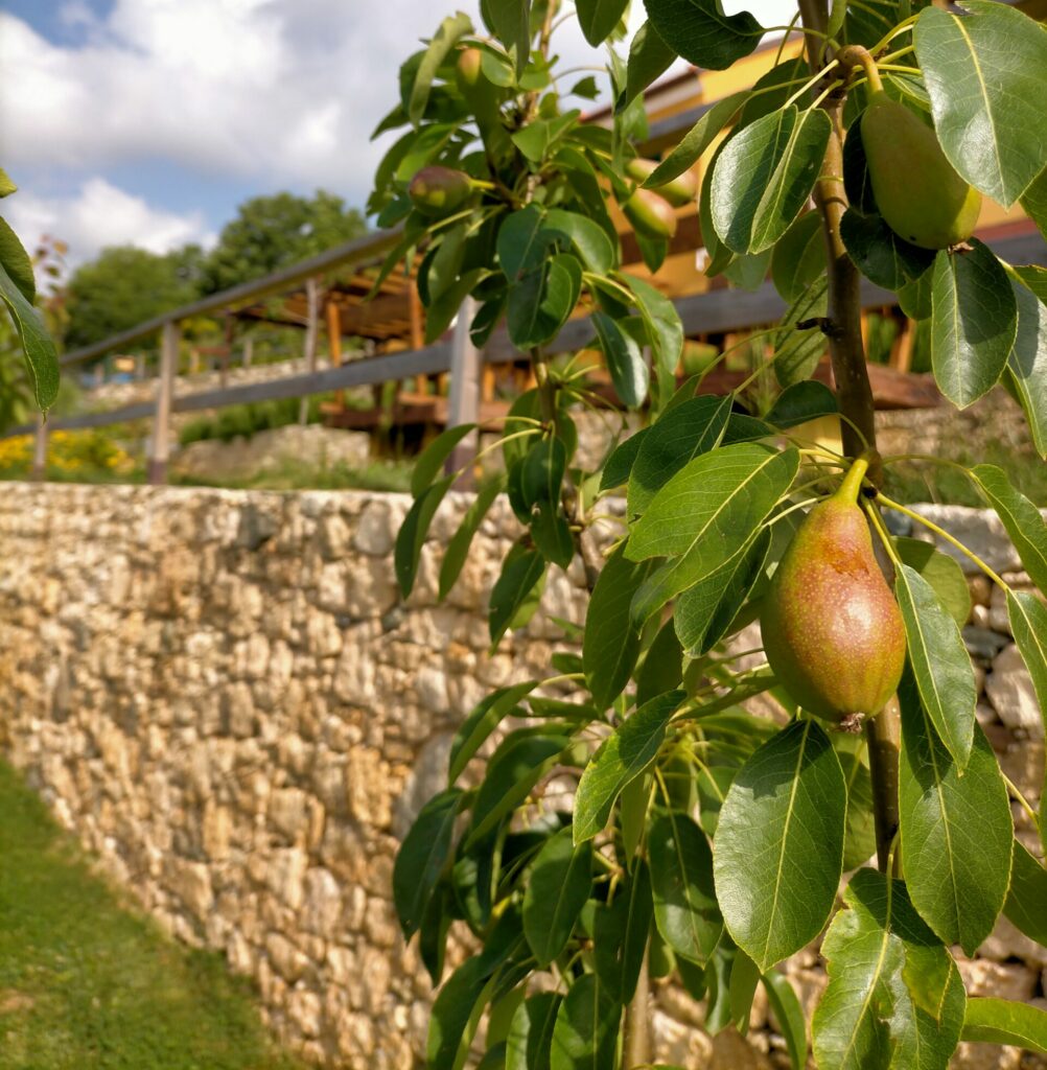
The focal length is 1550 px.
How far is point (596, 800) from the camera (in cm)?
57.2
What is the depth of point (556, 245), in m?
0.68
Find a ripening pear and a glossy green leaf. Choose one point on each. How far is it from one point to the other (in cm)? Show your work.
Ripening pear: pixel (833, 613), depth ≈ 53.9 cm
Glossy green leaf: pixel (952, 830), depth ≈ 55.7 cm
Gap in the image plane ≈ 9.1 cm
Depth gap = 55.7 - 53.9 = 1.8 cm
Straight-line distance = √(gap in the image plane² + depth gap²) = √(9.1² + 1.8²) = 9.3 cm
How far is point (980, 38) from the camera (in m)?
0.54
